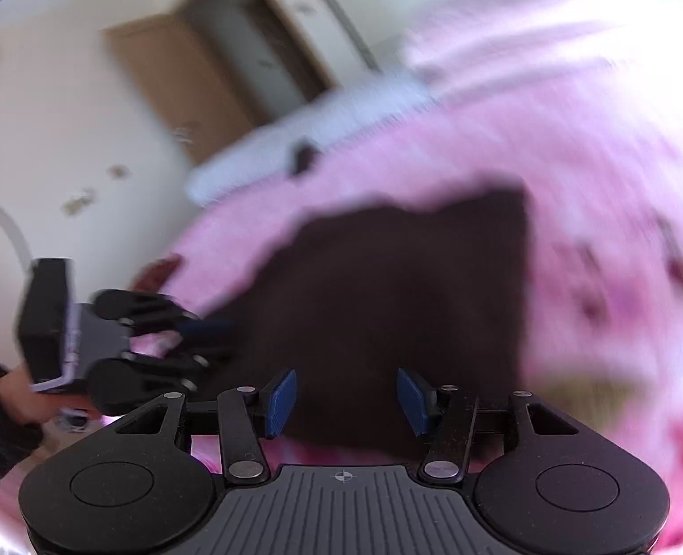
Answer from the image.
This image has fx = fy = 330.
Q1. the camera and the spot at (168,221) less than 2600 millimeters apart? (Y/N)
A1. Y.

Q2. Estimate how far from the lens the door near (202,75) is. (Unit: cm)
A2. 204.1 centimeters.

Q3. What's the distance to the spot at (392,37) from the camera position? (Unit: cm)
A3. 178.7 centimeters.

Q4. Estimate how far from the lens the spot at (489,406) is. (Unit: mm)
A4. 82 millimeters.

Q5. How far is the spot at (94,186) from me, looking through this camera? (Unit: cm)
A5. 148.0 centimeters.

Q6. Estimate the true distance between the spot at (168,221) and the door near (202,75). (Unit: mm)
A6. 1221 millimeters.

